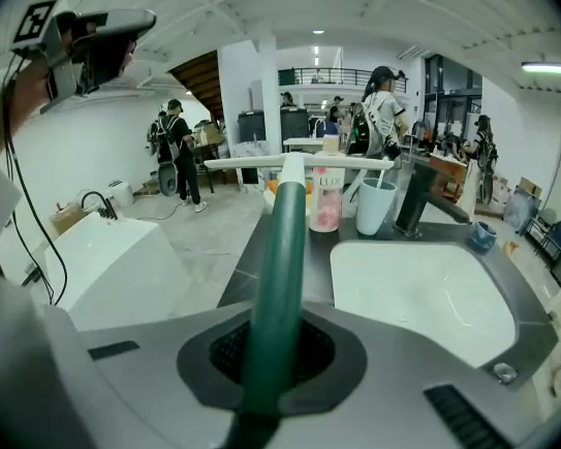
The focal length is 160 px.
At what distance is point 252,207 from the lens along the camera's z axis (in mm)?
2142

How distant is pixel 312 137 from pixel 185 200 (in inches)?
97.00

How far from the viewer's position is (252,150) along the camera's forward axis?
2162 millimetres

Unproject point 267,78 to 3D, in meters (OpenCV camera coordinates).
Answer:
(-0.194, -2.265, 1.886)

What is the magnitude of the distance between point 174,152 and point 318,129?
7.716 ft

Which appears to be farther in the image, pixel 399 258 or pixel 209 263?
pixel 209 263

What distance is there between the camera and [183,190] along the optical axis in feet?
7.711

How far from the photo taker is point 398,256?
290 millimetres

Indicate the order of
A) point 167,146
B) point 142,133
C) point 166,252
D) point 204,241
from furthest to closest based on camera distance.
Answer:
point 142,133
point 167,146
point 204,241
point 166,252

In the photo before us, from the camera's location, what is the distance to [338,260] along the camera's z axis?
0.968 ft

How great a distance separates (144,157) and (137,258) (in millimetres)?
4424

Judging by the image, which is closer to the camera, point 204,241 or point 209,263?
point 209,263

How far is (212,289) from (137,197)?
3708 millimetres

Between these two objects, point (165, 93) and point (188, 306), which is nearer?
point (188, 306)

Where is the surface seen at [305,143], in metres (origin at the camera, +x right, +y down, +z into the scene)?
(0.377, -1.207, 2.169)

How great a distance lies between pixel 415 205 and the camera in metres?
0.304

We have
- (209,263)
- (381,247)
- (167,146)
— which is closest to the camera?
(381,247)

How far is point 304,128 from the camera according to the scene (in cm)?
252.1

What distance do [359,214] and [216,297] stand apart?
1.127 m

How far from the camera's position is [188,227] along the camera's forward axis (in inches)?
72.20

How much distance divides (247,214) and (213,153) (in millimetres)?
1623

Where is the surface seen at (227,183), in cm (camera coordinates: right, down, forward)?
(-109.5, -86.0, 308.2)

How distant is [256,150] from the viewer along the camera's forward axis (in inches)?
84.60
